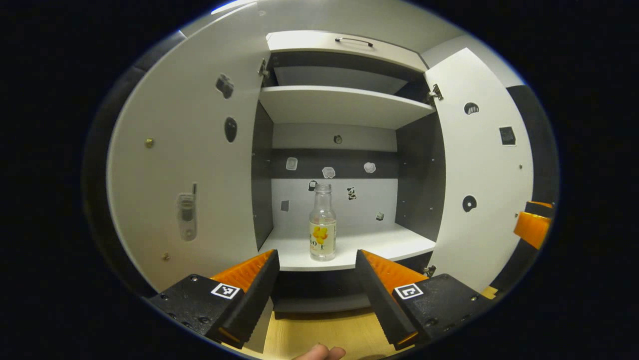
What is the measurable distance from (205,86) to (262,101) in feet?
0.923

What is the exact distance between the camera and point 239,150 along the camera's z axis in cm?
22.4

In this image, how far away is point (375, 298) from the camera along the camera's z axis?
75 mm

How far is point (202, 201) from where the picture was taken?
0.129 meters

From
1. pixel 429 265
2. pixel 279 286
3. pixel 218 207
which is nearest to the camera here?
pixel 218 207

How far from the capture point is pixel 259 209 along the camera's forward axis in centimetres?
39.0

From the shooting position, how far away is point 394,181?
578 mm

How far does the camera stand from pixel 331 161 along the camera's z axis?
0.556 meters

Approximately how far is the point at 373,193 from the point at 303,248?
1.118 feet

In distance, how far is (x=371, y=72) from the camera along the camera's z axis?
0.376 m

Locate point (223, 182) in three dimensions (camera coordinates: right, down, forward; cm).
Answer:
(-12.1, 0.0, 17.8)

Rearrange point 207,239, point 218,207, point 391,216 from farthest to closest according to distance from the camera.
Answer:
1. point 391,216
2. point 218,207
3. point 207,239

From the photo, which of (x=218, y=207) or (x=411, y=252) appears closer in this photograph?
(x=218, y=207)

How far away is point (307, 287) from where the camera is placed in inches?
16.40

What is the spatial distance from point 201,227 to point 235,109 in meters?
0.183

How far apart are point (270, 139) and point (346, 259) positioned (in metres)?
0.466

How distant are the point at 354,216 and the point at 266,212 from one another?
31.7cm

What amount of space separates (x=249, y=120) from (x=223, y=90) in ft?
0.357

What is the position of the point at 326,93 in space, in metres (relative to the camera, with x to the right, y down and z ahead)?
(0.017, -0.241, 0.326)

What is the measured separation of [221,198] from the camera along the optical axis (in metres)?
0.171

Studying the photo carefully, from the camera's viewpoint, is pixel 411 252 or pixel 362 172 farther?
pixel 362 172

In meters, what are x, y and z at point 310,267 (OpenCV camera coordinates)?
(-0.019, 0.209, 0.303)
